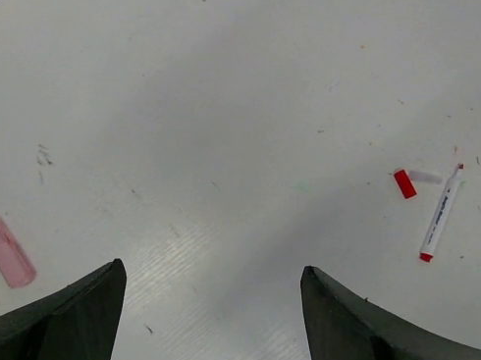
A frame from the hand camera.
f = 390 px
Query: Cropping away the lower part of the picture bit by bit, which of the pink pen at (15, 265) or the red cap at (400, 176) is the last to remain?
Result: The red cap
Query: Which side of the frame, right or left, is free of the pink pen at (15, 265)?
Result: Right
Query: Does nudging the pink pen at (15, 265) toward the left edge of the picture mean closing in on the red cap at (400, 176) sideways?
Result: No
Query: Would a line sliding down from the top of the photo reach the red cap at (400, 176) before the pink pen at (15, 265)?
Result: Yes
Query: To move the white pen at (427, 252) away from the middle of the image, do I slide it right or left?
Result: Right
